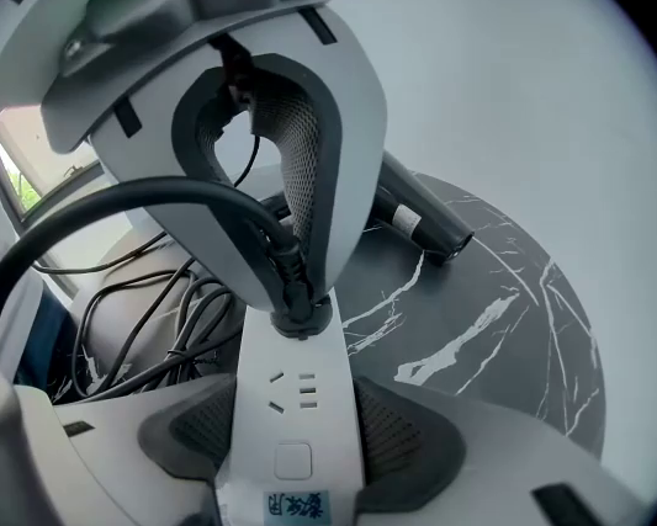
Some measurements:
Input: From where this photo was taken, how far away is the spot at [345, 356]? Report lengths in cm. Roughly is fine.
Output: approx. 7 centimetres
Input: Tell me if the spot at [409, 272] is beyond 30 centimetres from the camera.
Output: no
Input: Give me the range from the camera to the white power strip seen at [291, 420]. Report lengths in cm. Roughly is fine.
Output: approx. 5 centimetres
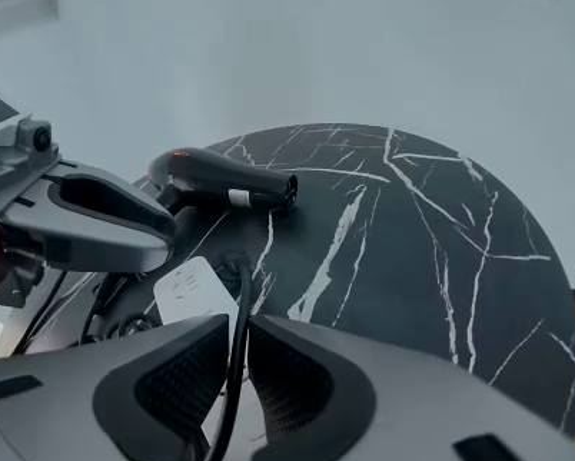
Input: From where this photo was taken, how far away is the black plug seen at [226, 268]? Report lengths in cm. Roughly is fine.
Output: approx. 20 centimetres
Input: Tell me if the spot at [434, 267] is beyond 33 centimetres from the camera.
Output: no
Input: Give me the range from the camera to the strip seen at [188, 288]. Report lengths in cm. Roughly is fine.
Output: approx. 16 centimetres
